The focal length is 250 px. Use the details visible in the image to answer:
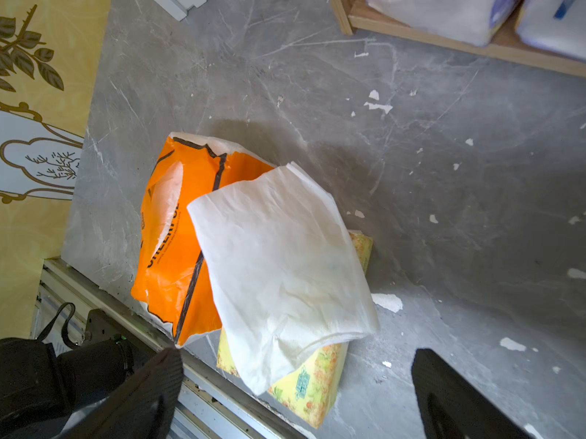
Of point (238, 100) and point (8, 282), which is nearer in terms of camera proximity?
point (238, 100)

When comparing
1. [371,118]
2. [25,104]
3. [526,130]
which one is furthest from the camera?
[25,104]

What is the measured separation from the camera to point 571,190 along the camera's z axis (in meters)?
0.15

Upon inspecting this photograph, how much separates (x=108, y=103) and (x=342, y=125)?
41.7 cm

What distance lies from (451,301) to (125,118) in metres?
0.48

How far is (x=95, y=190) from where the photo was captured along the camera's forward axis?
412 millimetres

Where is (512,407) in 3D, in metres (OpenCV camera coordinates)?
(0.136, 0.110, 0.153)

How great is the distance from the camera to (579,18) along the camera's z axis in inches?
4.47

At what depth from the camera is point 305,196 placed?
16.2 cm

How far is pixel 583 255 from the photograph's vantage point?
144mm

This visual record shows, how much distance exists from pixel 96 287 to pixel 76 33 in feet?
1.39

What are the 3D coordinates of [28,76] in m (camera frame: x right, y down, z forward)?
(-0.437, -0.220, 0.408)

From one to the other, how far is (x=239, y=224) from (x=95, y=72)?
548mm

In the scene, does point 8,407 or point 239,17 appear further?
point 239,17

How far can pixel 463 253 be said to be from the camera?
0.561ft

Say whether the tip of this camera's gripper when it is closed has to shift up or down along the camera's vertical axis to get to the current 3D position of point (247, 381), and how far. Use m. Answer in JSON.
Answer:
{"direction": "down", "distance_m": 0.032}

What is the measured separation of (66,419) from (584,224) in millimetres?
448

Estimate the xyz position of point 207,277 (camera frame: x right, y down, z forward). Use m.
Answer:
(-0.063, 0.040, 0.183)

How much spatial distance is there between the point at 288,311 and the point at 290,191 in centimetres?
6.9

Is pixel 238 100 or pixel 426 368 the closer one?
pixel 426 368

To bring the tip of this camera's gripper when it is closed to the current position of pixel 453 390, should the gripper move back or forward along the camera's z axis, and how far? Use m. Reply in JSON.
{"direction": "back", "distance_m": 0.022}

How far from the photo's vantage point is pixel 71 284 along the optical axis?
417mm

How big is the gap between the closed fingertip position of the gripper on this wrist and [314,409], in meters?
0.09

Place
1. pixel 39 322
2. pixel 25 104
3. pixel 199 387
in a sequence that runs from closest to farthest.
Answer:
pixel 199 387
pixel 25 104
pixel 39 322

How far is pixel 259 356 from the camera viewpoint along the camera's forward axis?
13.5cm

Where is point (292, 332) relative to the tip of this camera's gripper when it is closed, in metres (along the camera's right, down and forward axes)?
(-0.001, 0.008, 0.043)

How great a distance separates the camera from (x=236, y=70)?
28.5 cm
